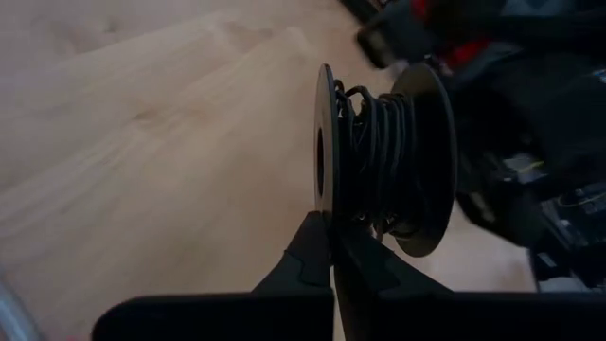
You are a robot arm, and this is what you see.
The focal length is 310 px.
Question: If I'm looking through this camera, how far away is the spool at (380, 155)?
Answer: 4.0 in.

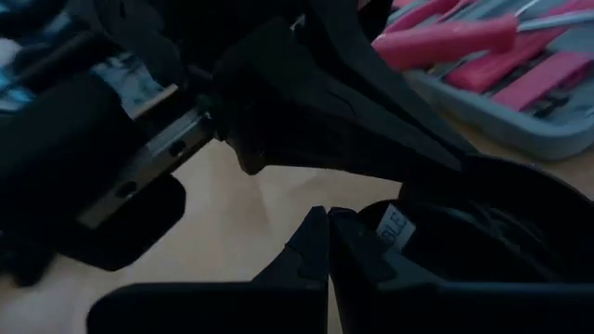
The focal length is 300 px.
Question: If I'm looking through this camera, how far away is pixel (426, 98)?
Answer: 7.9 in.

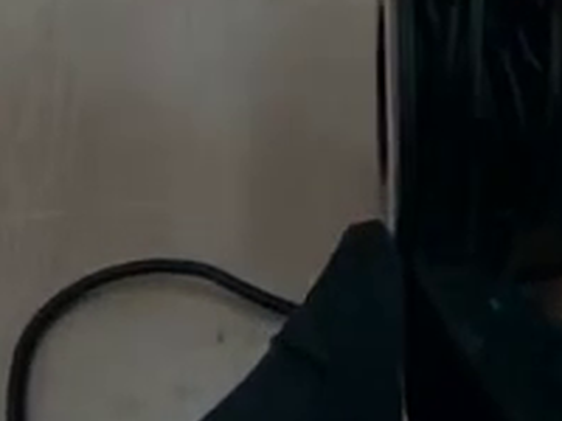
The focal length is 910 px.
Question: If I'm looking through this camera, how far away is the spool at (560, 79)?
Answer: 4.4 in.

